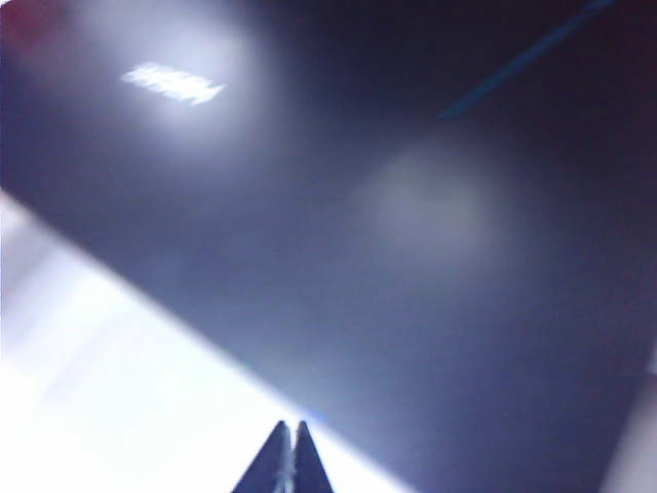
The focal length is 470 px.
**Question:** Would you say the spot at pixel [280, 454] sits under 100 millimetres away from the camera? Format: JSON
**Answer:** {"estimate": true}

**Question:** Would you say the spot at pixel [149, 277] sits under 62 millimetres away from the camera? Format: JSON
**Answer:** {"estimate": false}

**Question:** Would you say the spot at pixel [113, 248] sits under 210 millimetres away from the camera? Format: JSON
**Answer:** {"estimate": true}

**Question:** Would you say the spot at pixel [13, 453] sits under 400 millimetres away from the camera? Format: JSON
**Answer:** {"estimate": true}

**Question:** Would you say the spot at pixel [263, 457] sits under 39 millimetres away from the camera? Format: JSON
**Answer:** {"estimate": false}

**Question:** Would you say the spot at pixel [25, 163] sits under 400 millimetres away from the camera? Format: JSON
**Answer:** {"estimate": true}

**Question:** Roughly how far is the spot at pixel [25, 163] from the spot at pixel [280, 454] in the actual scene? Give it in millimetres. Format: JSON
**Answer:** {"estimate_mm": 156}

